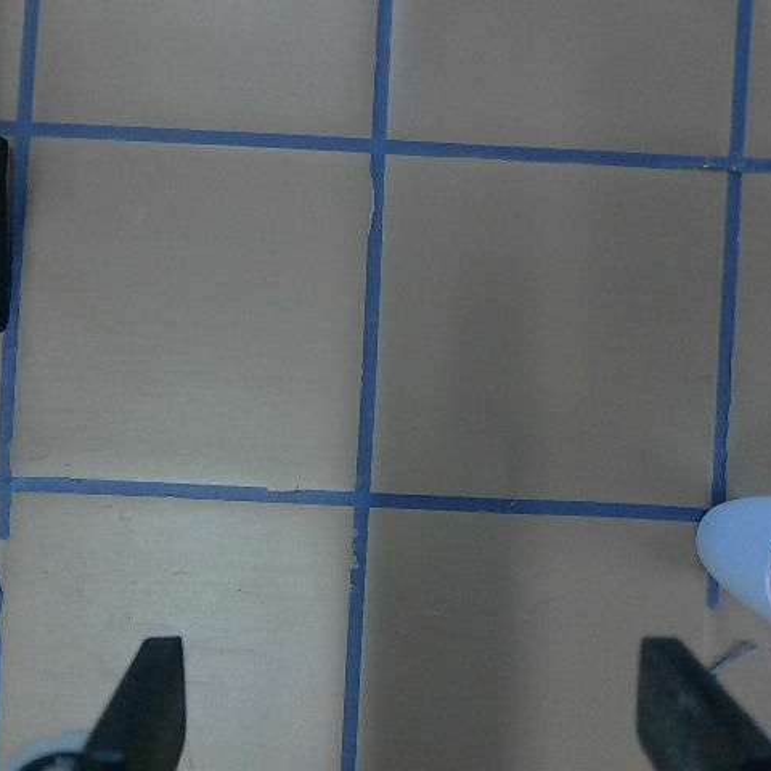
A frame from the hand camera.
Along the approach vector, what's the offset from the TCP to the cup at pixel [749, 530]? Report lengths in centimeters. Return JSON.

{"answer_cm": 27.4}

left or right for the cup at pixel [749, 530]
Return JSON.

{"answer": "right"}

